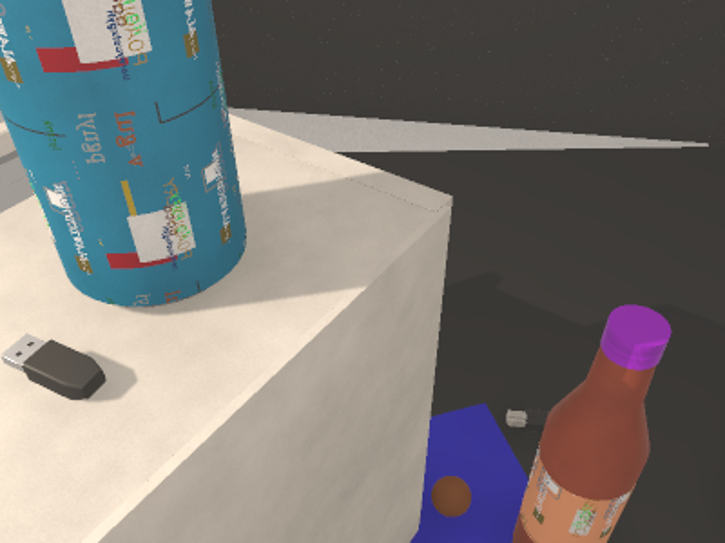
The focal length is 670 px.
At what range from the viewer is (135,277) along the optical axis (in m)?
0.240

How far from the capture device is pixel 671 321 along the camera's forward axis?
0.667 meters

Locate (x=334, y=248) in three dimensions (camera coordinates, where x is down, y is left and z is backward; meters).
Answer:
(-0.009, 0.012, -0.285)

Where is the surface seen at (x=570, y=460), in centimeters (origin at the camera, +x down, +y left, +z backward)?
(10.9, -11.9, -38.2)

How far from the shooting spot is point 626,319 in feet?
1.120

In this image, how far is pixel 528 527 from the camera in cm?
45.0

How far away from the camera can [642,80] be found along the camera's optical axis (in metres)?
2.601

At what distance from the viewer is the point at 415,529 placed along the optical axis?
491 millimetres

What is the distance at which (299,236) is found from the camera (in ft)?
0.956

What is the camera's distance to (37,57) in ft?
0.615

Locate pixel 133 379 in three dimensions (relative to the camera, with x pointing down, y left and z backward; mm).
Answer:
(38, 80, -230)

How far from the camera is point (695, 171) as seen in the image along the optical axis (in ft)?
2.871
